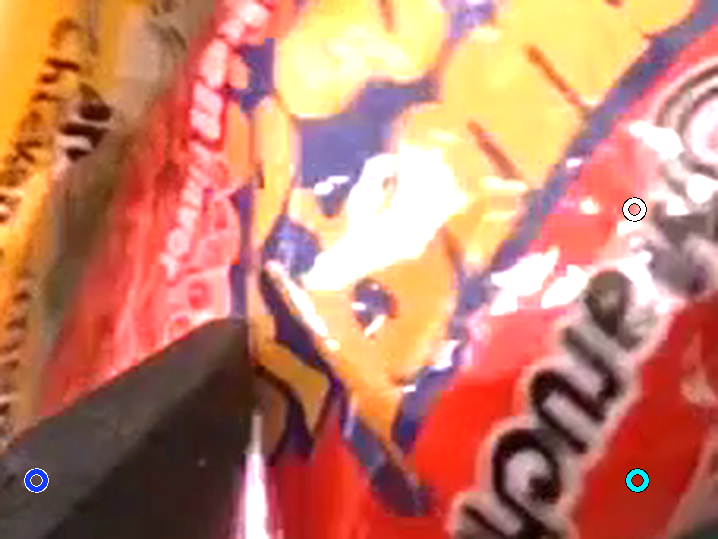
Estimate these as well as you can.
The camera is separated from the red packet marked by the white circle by 73 millimetres.
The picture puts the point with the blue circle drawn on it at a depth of 73 millimetres.
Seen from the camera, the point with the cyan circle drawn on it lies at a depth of 79 millimetres.
